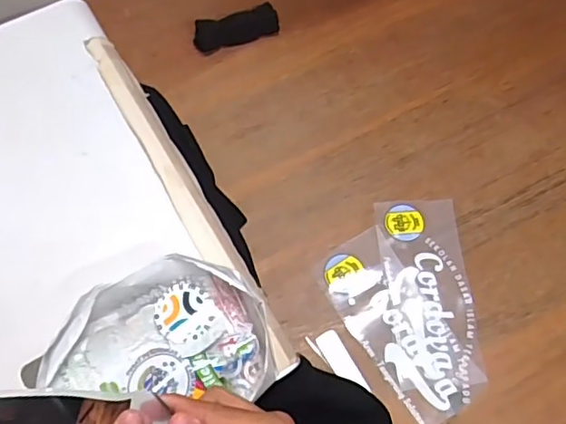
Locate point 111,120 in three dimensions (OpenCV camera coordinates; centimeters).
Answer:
(-18.8, -10.0, 62.0)

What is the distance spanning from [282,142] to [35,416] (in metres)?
0.56

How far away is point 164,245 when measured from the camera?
1.888 ft

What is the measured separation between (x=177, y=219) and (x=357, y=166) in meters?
0.32

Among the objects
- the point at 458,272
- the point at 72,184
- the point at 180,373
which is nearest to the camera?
the point at 180,373

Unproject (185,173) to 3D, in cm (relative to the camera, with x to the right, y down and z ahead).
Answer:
(-10.5, -4.2, 61.3)

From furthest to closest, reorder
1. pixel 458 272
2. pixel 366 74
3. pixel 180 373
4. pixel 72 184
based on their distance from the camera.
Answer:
1. pixel 366 74
2. pixel 458 272
3. pixel 72 184
4. pixel 180 373

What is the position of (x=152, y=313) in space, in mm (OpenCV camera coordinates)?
(-121, 95, 527)

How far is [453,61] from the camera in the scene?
867 millimetres

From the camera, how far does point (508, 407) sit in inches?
27.48

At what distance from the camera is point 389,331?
723 millimetres

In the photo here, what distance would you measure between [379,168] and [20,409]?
1.945 ft

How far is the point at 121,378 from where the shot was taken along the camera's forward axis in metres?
0.51

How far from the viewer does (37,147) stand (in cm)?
61.1

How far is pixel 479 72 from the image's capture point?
84.9cm

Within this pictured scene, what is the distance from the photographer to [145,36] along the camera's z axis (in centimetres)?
87.8

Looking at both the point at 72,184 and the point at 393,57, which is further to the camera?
the point at 393,57

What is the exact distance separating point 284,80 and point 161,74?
0.19 metres

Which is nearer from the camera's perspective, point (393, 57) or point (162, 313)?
point (162, 313)

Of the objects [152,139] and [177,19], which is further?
[177,19]

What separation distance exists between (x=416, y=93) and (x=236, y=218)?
334mm

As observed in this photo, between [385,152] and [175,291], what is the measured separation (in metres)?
0.41

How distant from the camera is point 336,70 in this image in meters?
0.86
